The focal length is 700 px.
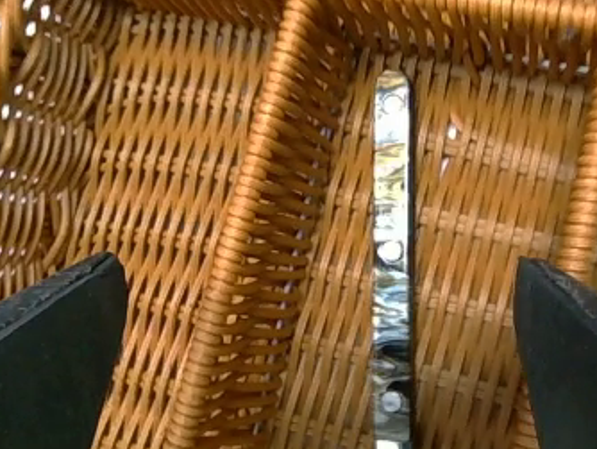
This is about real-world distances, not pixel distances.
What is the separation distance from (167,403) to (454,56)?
0.154 m

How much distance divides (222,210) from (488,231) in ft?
0.301

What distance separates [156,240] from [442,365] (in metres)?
0.109

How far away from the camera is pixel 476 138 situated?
0.221 metres

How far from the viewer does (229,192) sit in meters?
0.250

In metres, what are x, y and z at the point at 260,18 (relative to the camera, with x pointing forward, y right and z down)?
(0.229, -0.012, -0.068)

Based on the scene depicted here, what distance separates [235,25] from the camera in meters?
0.249

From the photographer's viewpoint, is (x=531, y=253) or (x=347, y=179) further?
(x=347, y=179)

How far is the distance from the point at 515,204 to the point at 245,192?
86 mm

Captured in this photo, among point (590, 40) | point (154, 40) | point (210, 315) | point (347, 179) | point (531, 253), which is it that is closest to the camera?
point (590, 40)

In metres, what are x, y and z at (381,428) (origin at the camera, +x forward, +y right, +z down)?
(0.215, 0.025, 0.062)

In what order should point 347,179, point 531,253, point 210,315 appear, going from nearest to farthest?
point 210,315
point 531,253
point 347,179

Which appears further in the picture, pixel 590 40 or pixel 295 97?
pixel 295 97

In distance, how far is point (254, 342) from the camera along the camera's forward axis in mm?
215

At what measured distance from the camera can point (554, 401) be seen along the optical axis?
0.385ft

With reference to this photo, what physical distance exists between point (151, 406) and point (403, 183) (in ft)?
0.396

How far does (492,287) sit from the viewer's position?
0.717 feet

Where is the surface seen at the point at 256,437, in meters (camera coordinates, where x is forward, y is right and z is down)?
(0.229, -0.013, 0.068)

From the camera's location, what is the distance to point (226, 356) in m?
0.201

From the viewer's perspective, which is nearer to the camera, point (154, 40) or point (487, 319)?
point (487, 319)

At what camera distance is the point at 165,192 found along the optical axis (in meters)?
0.256

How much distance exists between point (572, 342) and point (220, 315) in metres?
0.105

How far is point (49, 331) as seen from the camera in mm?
116
